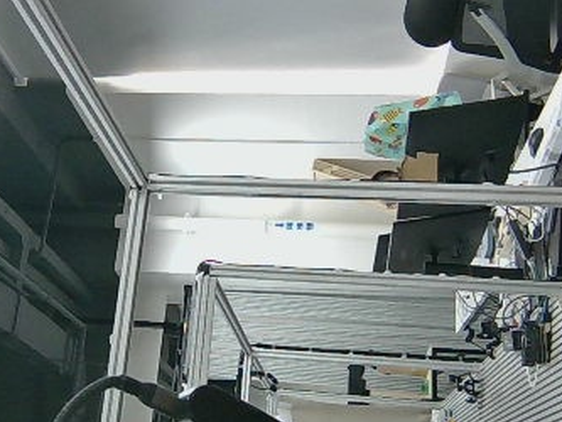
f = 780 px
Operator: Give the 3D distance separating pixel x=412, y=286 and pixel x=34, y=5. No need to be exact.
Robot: It comes to 153 centimetres.
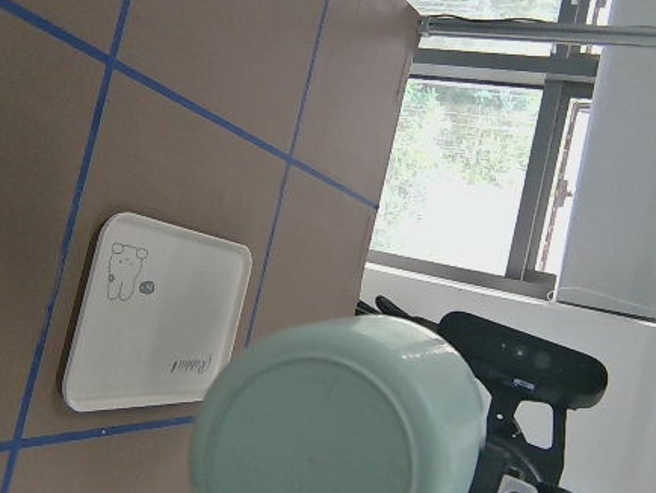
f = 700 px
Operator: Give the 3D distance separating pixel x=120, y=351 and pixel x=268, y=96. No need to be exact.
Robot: It comes to 41 centimetres.
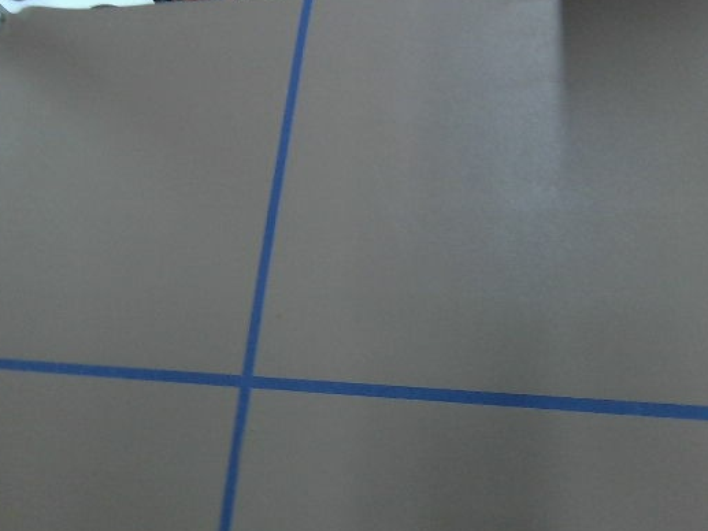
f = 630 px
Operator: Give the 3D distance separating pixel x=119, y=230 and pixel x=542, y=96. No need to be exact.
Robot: It comes to 42 centimetres.
